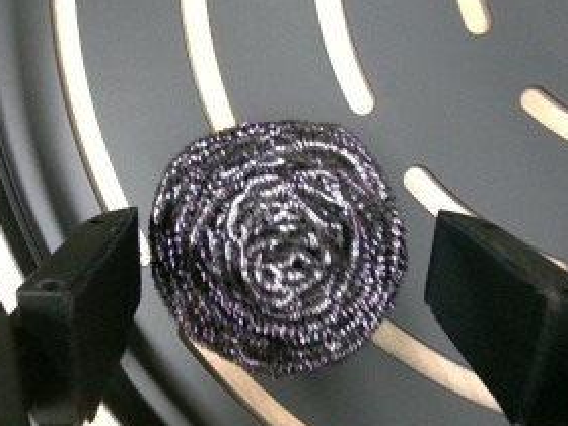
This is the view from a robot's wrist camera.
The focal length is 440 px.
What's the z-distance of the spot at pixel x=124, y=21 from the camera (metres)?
The camera is 0.129 metres from the spot at pixel x=124, y=21.

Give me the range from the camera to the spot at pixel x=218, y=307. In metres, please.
It's 0.090 metres away.

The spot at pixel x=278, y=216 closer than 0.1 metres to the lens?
yes

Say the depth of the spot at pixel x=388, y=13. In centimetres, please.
Its depth is about 13.3 centimetres.

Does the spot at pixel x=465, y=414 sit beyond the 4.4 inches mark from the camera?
yes

